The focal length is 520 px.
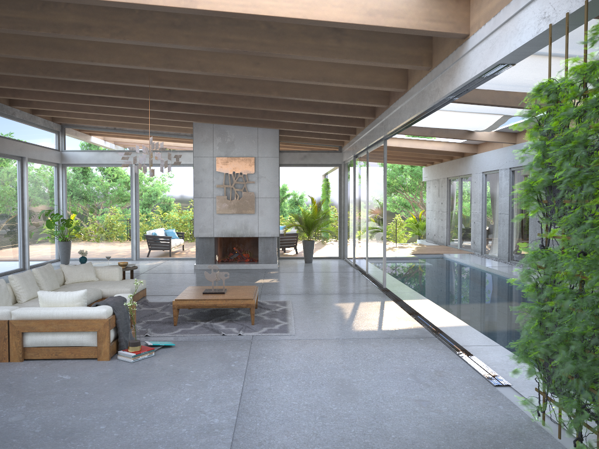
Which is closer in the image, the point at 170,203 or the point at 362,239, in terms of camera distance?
the point at 362,239

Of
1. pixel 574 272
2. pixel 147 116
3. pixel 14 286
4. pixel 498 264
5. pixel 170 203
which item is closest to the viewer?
pixel 574 272

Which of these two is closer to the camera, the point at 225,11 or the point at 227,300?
the point at 225,11

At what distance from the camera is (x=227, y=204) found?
40.6ft

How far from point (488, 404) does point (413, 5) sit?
139 inches

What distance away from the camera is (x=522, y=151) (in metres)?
3.57

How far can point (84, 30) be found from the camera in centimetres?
582

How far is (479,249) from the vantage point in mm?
15656

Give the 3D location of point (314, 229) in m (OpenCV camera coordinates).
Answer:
(0.42, 0.14, 14.68)

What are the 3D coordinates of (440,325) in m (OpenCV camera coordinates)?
(1.81, 1.30, 6.65)

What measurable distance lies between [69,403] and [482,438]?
3092 millimetres

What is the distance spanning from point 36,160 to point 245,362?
33.9ft

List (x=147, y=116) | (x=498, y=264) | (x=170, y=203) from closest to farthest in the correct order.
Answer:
(x=147, y=116) → (x=498, y=264) → (x=170, y=203)

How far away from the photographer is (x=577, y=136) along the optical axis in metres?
2.96

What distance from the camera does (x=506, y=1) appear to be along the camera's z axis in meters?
4.04

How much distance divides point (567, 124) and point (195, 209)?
33.3 ft

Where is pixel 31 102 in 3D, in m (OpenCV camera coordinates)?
(-5.96, -2.73, 11.54)

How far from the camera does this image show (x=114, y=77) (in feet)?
26.7

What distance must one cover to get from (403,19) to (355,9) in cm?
45

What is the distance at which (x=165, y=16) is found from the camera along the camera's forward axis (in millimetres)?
5846

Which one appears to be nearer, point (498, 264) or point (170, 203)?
point (498, 264)

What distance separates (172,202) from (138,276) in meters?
3.74

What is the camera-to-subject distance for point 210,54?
7.04m
